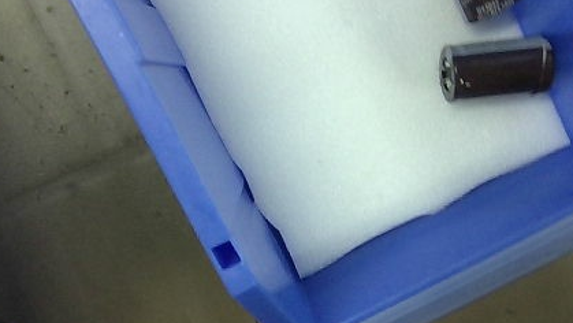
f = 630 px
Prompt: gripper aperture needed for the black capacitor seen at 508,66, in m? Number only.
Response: 0.027

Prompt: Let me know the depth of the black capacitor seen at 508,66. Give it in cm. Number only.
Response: 31.2

